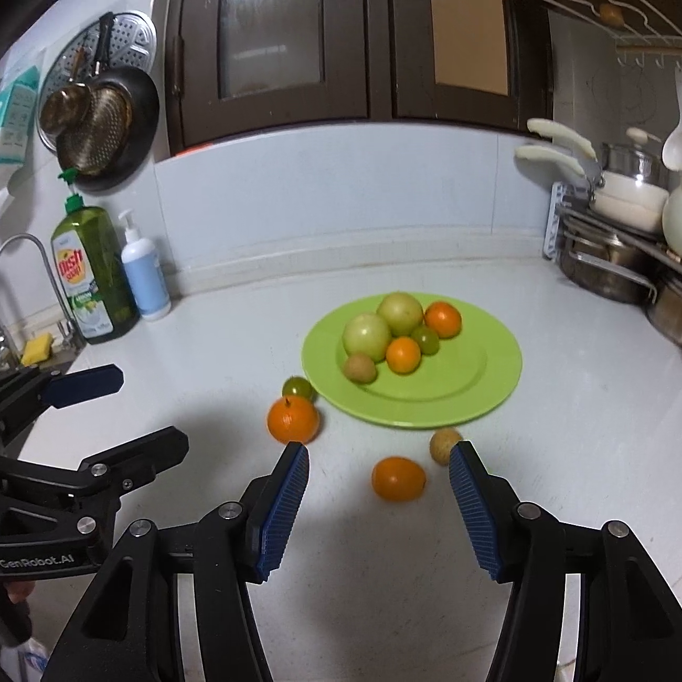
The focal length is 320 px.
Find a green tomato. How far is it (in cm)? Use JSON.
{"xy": [297, 386], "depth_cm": 26.5}
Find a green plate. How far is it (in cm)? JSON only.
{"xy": [457, 377], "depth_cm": 29.6}
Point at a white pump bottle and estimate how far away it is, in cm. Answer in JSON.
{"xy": [141, 273], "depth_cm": 37.5}
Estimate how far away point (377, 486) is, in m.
0.198
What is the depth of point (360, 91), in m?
0.411
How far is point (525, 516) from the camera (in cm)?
7.1
